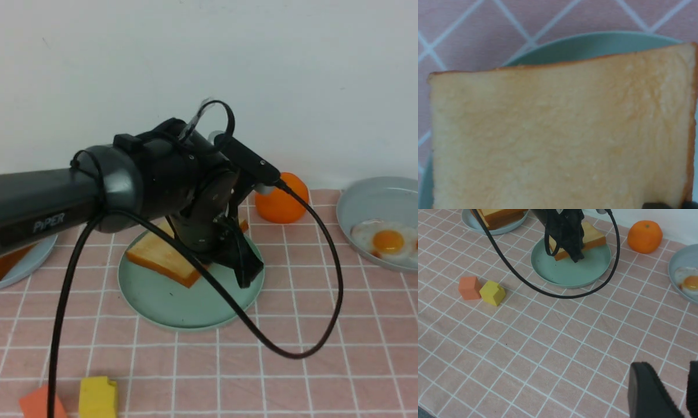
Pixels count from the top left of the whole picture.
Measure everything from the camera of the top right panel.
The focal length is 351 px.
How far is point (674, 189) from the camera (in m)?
0.108
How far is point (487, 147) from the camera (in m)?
0.120
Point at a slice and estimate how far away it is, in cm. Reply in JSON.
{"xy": [554, 160], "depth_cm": 11.6}
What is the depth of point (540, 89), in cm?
11.6
